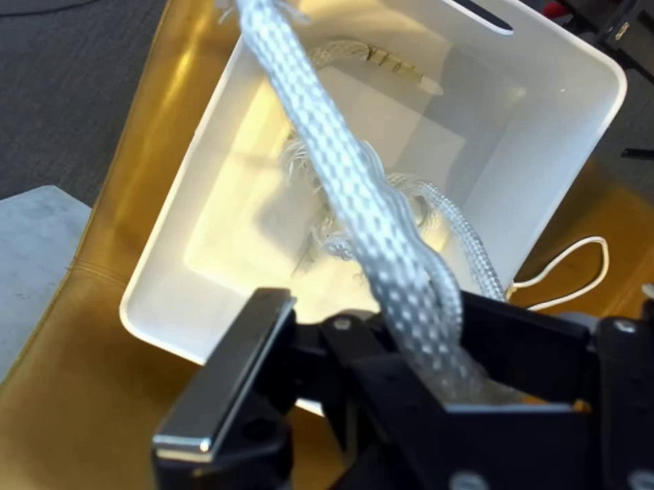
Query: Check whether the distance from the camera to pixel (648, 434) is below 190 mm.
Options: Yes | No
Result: Yes
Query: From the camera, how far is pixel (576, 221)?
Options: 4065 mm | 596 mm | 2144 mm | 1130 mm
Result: 596 mm
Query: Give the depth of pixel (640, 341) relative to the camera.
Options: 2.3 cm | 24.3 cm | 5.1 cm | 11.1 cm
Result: 11.1 cm
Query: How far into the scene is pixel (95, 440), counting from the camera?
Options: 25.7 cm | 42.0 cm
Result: 42.0 cm
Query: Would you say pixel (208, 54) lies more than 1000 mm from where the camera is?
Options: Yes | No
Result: No
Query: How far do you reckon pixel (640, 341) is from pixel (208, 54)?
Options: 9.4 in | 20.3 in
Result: 20.3 in
